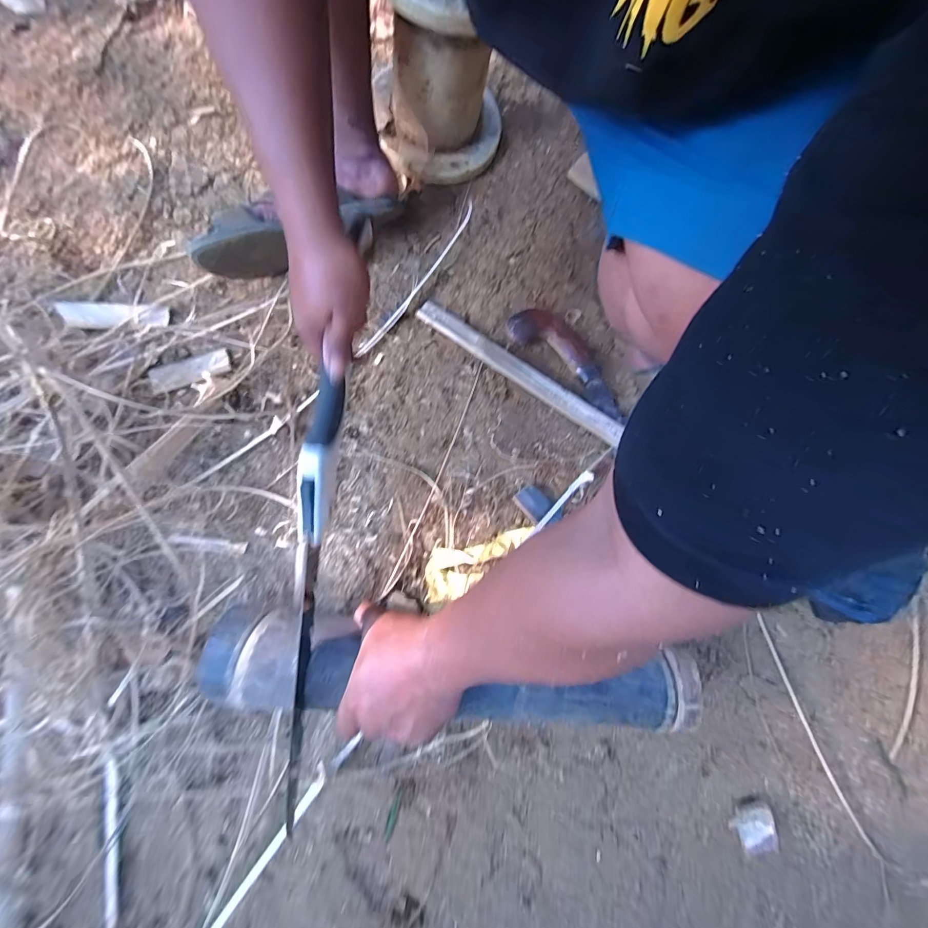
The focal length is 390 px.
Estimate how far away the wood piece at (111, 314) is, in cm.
52.0
